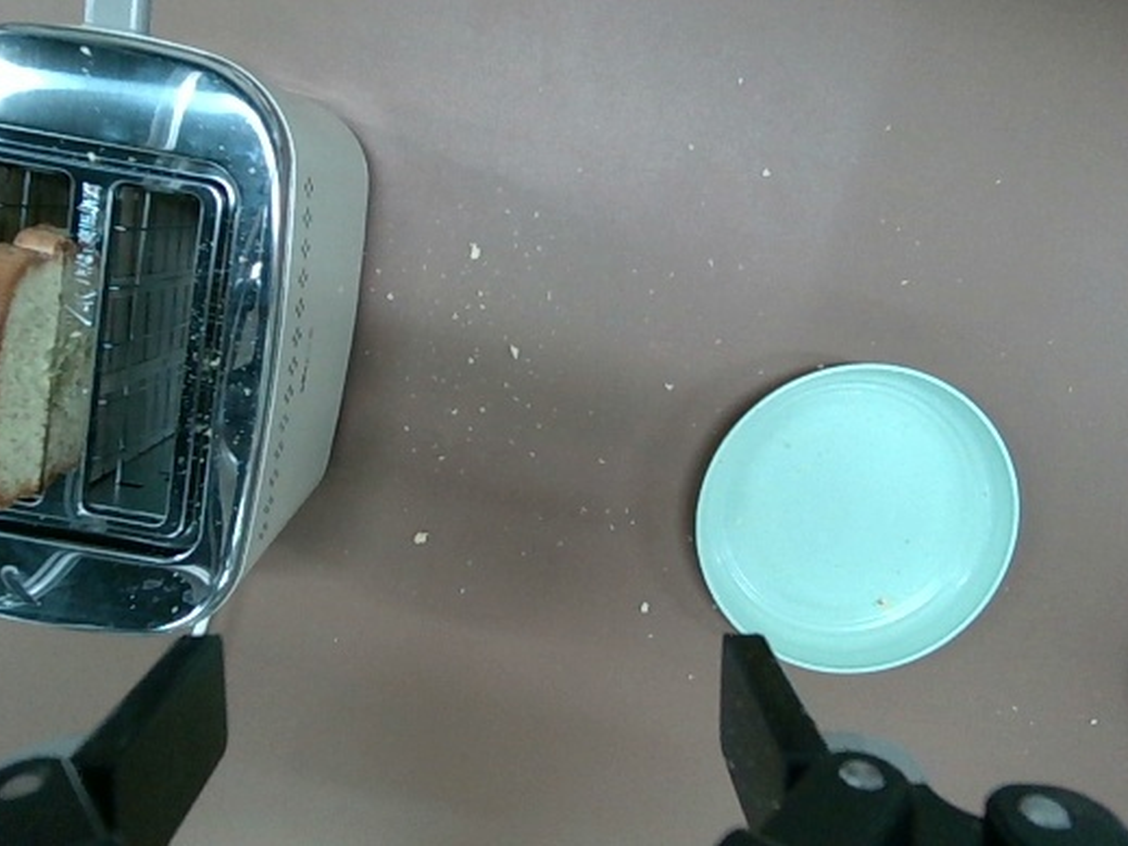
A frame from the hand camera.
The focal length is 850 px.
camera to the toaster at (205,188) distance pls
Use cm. 32.8 cm.
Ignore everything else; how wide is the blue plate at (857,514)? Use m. 0.201 m.
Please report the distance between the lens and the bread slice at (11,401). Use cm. 30.5 cm.
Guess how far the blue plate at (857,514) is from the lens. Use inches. 20.9 in.
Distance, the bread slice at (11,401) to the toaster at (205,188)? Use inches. 4.1 in.
